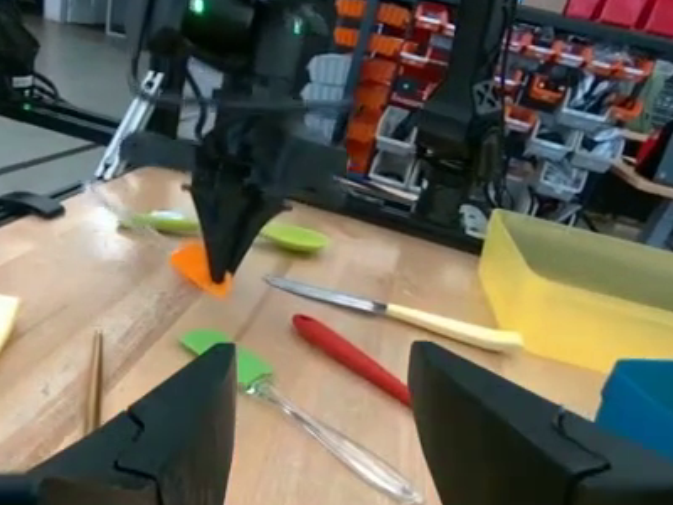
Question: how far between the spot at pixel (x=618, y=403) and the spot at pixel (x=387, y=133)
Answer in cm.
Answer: approx. 206.3 cm

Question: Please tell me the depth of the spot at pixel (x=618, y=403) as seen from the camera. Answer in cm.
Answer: approx. 32.6 cm

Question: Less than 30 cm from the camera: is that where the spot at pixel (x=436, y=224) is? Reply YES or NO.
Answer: NO

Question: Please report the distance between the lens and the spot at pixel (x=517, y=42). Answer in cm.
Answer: approx. 201.2 cm

